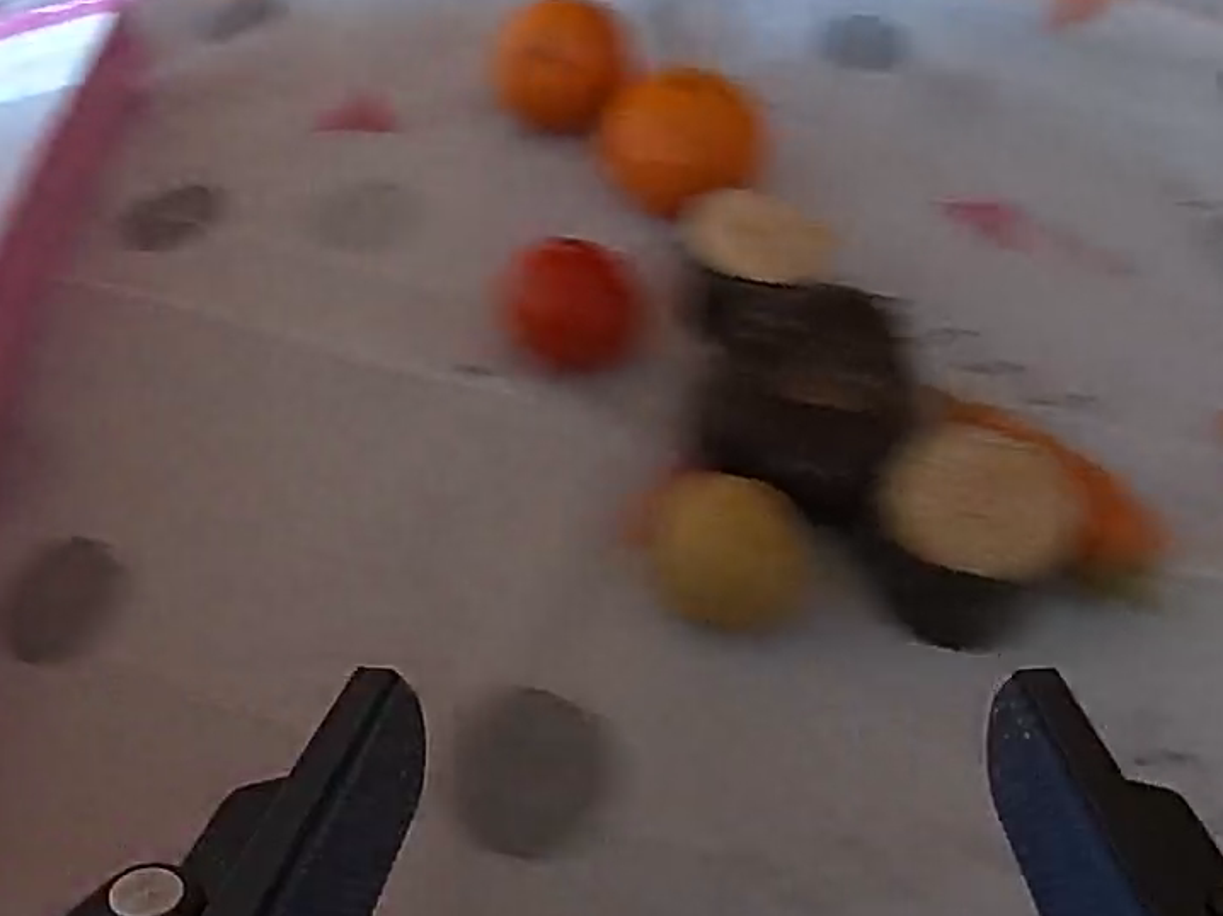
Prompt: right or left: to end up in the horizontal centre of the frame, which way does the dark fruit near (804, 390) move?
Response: left

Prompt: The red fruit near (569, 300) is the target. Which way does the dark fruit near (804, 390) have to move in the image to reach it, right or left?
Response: left

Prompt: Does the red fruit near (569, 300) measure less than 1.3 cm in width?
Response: no

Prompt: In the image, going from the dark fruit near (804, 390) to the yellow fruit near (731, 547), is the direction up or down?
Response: down

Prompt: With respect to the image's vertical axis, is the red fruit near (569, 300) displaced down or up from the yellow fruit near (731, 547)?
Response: up

